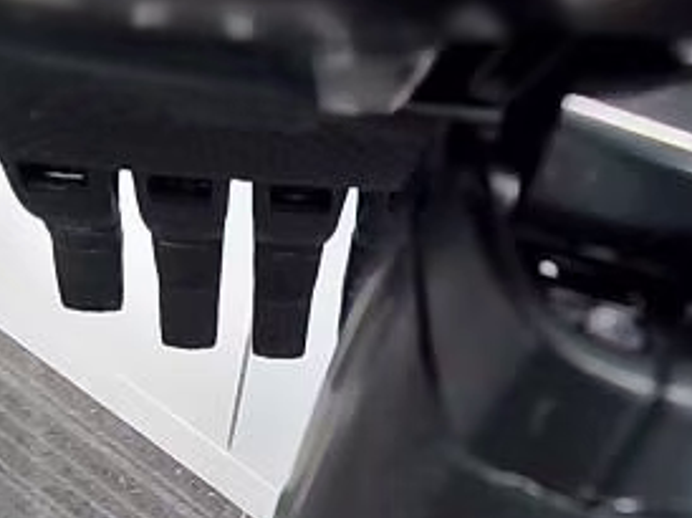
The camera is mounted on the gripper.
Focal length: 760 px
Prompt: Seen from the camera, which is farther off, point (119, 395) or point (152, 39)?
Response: Point (119, 395)

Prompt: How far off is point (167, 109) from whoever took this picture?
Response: 7.0 cm

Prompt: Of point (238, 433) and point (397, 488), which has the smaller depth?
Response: Point (397, 488)

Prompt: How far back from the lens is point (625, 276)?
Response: 6.2 cm

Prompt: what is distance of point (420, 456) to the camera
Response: 5.9 cm

